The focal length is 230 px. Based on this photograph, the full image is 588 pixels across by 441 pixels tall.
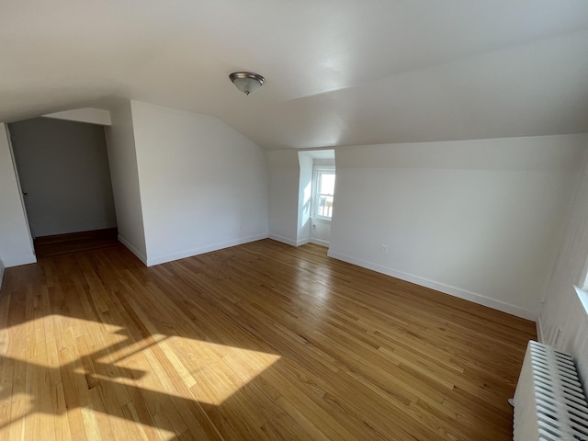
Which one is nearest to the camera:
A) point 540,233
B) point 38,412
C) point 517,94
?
point 38,412

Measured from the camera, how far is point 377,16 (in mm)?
1267

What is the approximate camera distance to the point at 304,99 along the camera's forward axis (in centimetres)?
254

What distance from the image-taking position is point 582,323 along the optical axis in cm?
129

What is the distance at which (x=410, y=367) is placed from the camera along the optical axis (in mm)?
1844

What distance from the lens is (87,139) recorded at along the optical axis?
16.5 feet

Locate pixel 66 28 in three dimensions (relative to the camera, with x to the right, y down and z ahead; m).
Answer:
(-1.25, -1.06, 1.26)

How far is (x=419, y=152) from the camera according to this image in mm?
2963

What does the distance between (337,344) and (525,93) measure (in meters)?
2.53

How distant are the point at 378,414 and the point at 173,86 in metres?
3.46

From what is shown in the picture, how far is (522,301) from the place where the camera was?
8.33 ft

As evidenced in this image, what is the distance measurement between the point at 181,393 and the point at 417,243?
312cm

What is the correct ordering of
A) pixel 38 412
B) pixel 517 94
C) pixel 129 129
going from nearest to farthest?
pixel 38 412 → pixel 517 94 → pixel 129 129

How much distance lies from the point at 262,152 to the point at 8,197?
3.86 m

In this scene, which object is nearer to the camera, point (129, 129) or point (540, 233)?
point (540, 233)

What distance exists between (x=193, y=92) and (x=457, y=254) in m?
3.79

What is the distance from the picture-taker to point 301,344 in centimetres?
204

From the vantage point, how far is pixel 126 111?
126 inches

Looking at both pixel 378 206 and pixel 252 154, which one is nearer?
pixel 378 206

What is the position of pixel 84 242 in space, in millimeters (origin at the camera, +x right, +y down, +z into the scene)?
(-4147, 428, 4539)

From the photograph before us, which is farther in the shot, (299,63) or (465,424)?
(299,63)

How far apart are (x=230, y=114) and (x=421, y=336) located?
148 inches

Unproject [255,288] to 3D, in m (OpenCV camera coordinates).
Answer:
(-0.50, 0.89, 3.00)
